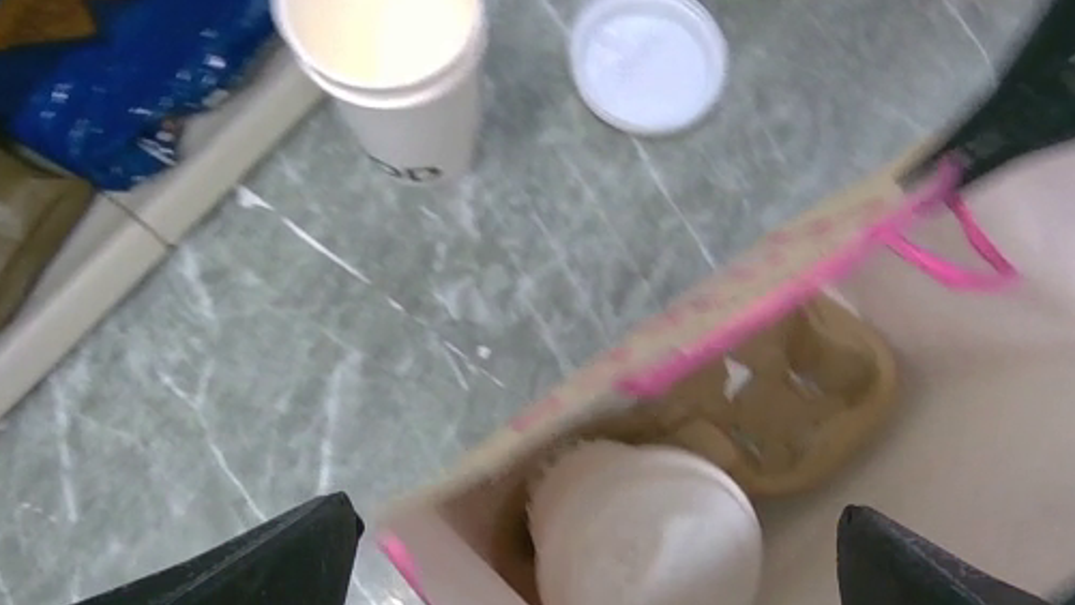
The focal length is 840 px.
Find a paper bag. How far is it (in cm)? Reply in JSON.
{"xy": [1073, 389], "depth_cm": 29.2}
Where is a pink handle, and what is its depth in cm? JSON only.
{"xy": [889, 232], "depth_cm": 19.8}
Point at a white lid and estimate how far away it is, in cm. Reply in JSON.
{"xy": [651, 52], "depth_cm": 49.8}
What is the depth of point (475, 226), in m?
0.481
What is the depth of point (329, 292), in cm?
46.7
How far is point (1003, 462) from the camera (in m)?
0.305
